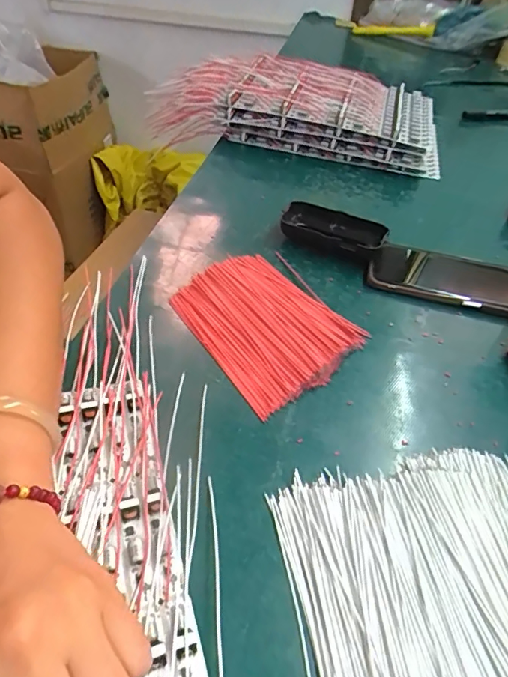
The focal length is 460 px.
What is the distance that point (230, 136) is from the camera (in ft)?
2.152

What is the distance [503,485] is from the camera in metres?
0.304

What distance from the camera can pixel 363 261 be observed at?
0.463 meters

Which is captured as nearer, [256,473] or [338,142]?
[256,473]

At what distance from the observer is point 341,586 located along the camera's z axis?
250 millimetres

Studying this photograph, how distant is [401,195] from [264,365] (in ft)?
1.124

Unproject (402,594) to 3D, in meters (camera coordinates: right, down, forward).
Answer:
(0.079, 0.137, 0.246)

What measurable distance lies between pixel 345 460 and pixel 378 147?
1.483 ft

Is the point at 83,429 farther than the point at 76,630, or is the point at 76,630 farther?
the point at 83,429

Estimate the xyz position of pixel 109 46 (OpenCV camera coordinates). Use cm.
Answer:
(-40.8, -82.4, 129.8)

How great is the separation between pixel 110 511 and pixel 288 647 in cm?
12.0

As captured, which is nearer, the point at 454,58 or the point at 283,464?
the point at 283,464

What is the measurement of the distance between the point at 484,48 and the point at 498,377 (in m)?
0.805

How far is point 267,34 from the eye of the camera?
114.7 cm

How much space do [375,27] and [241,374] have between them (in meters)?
0.957

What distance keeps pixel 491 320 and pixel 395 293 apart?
9.1 centimetres

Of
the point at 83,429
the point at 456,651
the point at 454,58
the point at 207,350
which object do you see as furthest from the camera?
the point at 454,58

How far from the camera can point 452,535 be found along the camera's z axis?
0.260 metres

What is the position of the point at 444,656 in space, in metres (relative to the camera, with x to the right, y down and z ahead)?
(0.094, 0.158, 0.228)

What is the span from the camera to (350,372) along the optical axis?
0.374 m

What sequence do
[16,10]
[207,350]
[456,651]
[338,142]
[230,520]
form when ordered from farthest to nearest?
[16,10] → [338,142] → [207,350] → [230,520] → [456,651]

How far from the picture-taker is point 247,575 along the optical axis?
0.262 meters

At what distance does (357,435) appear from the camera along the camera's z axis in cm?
33.2
